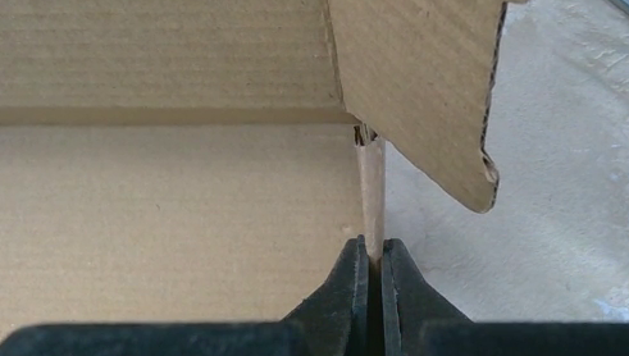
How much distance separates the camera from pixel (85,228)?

195 mm.

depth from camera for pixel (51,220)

197 mm.

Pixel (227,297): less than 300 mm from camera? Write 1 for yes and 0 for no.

1

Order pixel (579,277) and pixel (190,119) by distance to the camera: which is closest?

Pixel (190,119).

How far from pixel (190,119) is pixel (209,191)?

24 mm.

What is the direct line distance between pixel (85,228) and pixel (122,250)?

14 mm.

